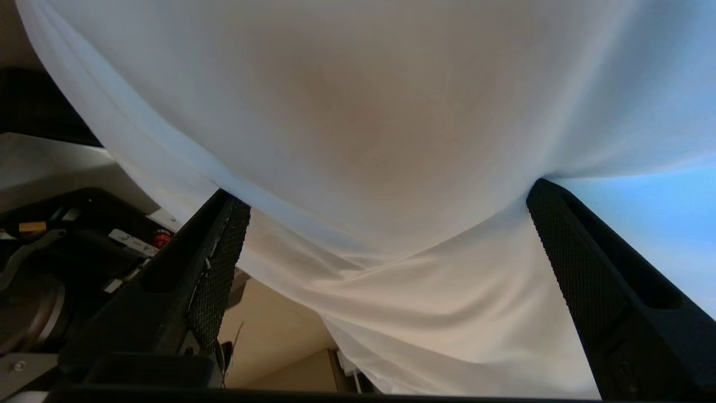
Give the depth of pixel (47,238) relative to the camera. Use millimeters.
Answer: It's roughly 496 millimeters from the lens.
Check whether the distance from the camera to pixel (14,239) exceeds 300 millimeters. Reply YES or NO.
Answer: YES
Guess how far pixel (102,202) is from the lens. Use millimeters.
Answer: 450 millimeters, roughly.
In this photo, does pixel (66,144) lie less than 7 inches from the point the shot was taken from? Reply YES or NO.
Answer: NO
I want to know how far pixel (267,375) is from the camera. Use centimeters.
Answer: Approximately 167.0 centimeters.
